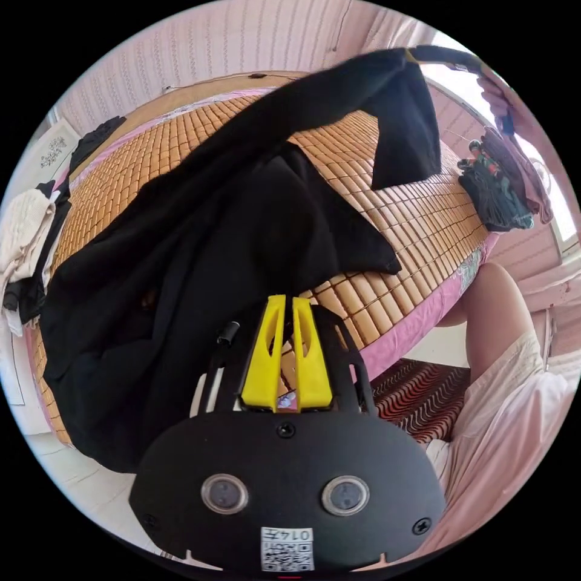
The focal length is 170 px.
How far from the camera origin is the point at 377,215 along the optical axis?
22.1 cm

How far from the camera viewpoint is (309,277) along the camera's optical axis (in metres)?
0.171

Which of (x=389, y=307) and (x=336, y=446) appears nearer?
(x=336, y=446)

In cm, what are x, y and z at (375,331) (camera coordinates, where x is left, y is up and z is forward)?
(-9.5, -4.0, 17.8)

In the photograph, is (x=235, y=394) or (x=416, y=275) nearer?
(x=235, y=394)

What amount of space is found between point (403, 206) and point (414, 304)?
6.94 inches

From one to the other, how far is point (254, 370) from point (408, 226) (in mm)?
293

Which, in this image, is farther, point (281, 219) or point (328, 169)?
point (328, 169)

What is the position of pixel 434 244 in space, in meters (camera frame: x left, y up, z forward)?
(-0.242, 0.090, 0.223)

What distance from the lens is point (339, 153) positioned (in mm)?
256

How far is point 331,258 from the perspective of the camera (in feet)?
0.587

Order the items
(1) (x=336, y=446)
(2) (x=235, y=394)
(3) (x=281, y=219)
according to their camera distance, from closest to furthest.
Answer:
(1) (x=336, y=446) < (2) (x=235, y=394) < (3) (x=281, y=219)

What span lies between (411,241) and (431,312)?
0.112 metres

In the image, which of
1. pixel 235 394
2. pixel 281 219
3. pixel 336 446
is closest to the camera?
pixel 336 446

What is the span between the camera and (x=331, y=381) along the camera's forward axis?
67 mm

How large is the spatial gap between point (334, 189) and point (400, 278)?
15.3 centimetres

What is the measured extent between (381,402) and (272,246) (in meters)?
0.421

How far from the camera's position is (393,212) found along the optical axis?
0.227 m

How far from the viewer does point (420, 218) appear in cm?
23.3

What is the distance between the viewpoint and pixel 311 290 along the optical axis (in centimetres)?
18.0

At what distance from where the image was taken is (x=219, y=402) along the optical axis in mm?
57

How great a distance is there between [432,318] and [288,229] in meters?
0.246

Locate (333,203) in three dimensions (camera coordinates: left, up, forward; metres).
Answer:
(-0.054, 0.125, 0.204)
